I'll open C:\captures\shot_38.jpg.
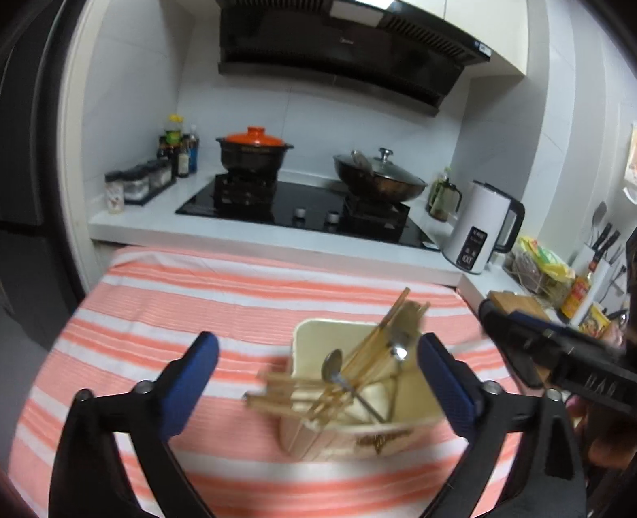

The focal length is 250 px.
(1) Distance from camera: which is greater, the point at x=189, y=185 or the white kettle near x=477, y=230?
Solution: the point at x=189, y=185
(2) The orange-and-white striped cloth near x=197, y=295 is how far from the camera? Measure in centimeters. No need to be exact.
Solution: 42 cm
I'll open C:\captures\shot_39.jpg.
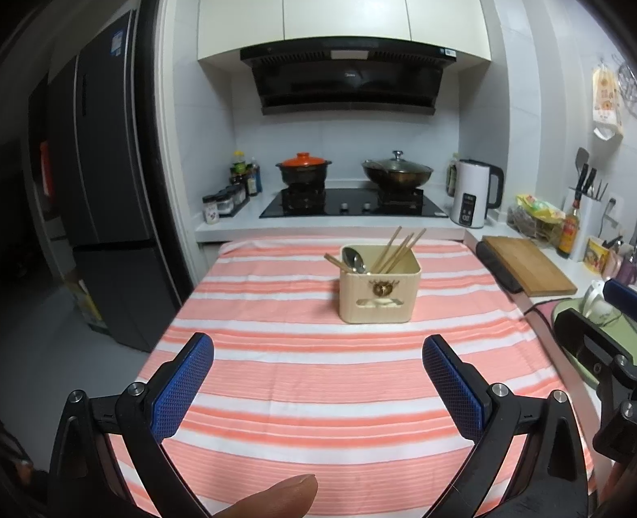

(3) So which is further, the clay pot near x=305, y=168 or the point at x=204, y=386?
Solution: the clay pot near x=305, y=168
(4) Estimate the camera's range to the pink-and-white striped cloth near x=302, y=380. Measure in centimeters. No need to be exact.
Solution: 39 cm
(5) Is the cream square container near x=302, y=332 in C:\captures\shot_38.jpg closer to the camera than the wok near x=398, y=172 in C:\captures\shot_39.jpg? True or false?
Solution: true
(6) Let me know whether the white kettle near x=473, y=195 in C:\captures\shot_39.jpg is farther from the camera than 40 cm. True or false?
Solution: true
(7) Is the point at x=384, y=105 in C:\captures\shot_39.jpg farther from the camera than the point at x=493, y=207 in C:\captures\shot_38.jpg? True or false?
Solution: true
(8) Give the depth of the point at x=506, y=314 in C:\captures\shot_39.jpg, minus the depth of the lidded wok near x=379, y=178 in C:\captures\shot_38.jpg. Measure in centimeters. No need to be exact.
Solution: -18 cm
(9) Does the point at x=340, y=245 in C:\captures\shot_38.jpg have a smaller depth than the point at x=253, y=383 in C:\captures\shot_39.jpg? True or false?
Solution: false
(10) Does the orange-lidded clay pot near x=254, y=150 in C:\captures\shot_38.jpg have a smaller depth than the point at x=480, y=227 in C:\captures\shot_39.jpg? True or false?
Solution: true
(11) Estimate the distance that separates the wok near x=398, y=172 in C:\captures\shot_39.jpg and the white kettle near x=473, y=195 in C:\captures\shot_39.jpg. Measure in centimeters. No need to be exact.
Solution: 30 cm
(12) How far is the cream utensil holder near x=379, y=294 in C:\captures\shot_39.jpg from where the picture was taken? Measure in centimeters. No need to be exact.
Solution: 47 cm
